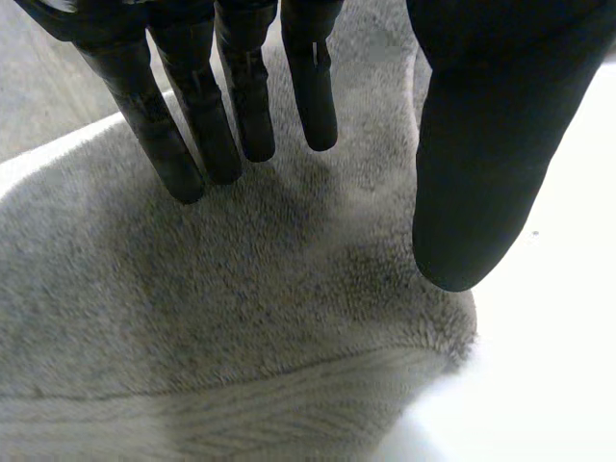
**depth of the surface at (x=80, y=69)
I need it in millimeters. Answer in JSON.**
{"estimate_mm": 593}

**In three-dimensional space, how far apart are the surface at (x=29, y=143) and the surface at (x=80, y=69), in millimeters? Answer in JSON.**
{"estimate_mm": 141}

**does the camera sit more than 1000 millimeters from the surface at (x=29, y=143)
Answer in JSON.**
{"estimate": false}

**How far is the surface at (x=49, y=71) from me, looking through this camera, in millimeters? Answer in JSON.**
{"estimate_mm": 569}

